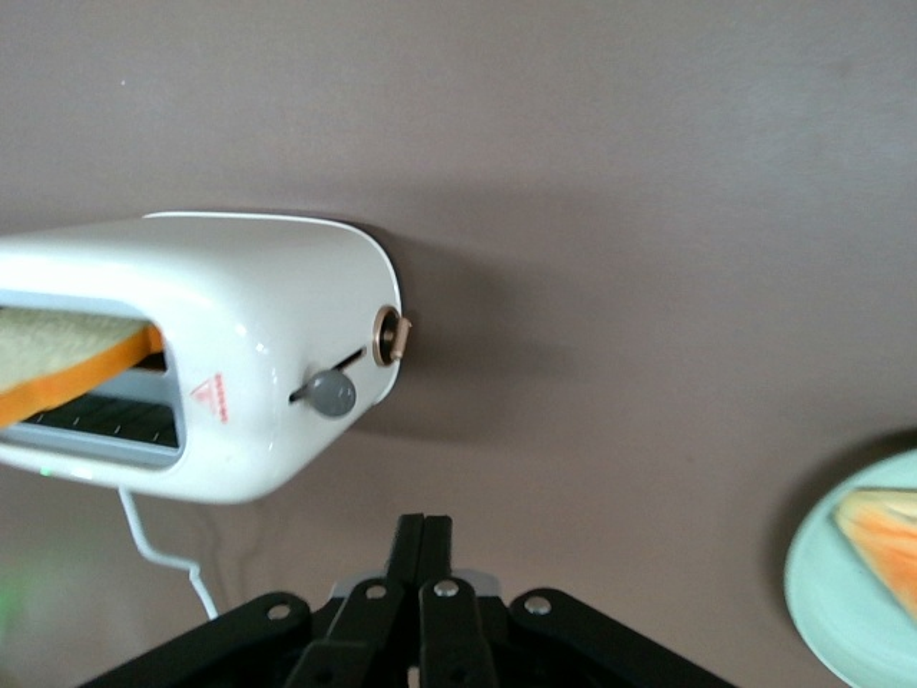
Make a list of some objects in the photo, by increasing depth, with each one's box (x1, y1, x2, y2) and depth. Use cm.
- bread slice: [0, 308, 162, 427]; 24.5 cm
- white toaster: [0, 212, 410, 503]; 25.2 cm
- bread slice: [834, 489, 917, 621]; 31.8 cm
- light green plate: [785, 452, 917, 688]; 35.8 cm

